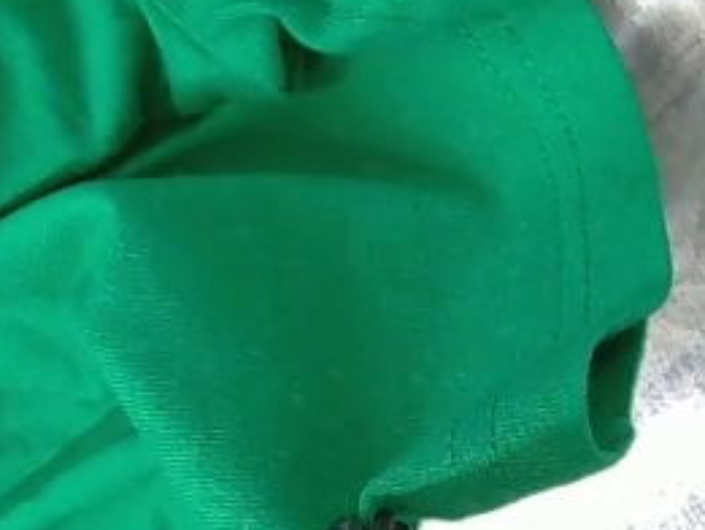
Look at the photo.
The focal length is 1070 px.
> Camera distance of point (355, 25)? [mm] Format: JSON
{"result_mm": 195}
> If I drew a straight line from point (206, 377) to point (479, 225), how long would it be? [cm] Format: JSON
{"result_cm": 6.0}
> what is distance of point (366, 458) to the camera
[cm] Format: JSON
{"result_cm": 20.3}
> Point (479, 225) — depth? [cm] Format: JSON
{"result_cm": 20.3}
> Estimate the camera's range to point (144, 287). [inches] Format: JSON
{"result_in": 8.2}
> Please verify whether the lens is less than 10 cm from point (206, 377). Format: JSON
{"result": false}
